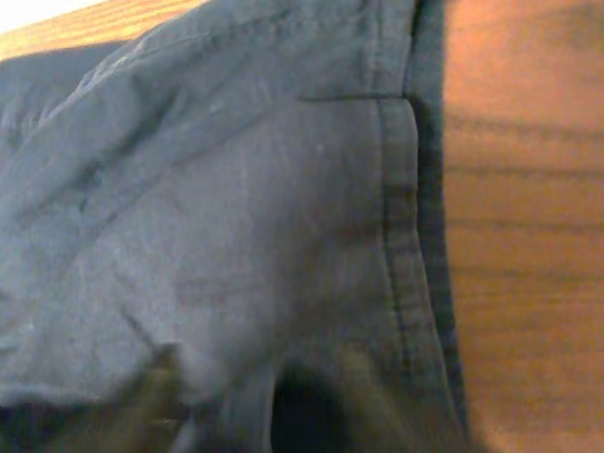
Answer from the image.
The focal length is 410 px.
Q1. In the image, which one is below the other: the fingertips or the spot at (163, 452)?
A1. the spot at (163, 452)

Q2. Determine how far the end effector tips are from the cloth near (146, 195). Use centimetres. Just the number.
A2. 11.8

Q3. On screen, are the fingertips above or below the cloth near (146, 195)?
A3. below

